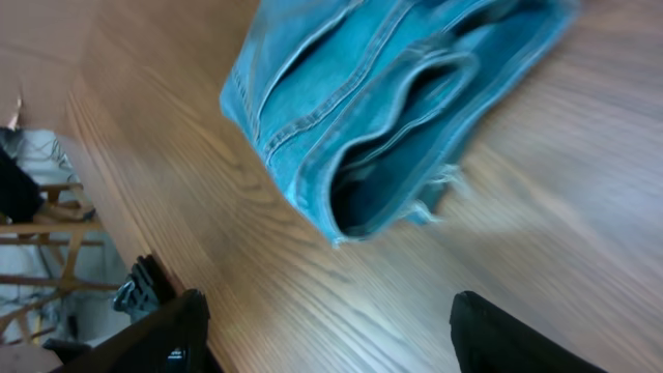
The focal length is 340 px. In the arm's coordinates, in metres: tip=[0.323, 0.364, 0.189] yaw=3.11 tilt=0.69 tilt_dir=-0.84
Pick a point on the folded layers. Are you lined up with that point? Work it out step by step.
Folded layers: pixel (362, 114)
Where the gripper would land if lowered vertically: (452, 240)
Offset right in the image ≈ -0.035 m
Offset up in the image ≈ 0.084 m
Image right, in the arm's axes = (cos(yaw), sin(yaw)) = (cos(3.11), sin(3.11)) = (-1.000, 0.032)
Image up, in the arm's axes = (-sin(yaw), cos(yaw)) = (-0.032, -1.000)
Move = offset right × image right + offset up × image up = -0.035 × (-1.000, 0.032) + 0.084 × (-0.032, -1.000) = (0.032, -0.085) m
New position = tip + move = (0.323, 0.364) + (0.032, -0.085) = (0.355, 0.279) m
Distance to move = √(0.032² + (-0.085)²) = 0.091 m
Lined up (within 0.02 m)? 0.091 ≥ 0.02, so no
